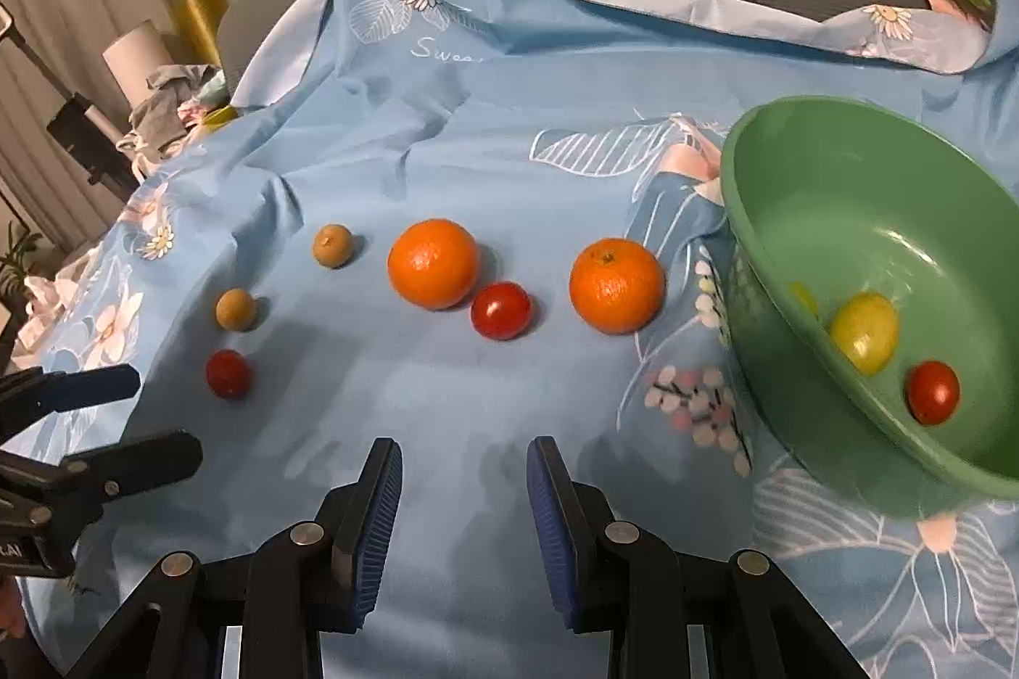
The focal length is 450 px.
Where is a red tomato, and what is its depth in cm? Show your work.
Location: (500, 310)
Edges: (479, 333), (523, 289)
Size in the image = sqrt((523 - 479)**2 + (333 - 289)**2) = 62 px
Actual size ~ 2.7 cm
Distance from the camera = focal length * actual size / size in the image = 450 * 2.7 / 62 = 19.6 cm
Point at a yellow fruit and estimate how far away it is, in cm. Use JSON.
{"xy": [334, 241], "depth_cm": 25.7}
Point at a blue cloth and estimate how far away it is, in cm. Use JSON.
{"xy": [520, 110], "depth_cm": 32.8}
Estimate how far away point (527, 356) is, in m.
0.20
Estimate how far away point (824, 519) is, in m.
0.12
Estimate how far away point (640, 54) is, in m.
0.38
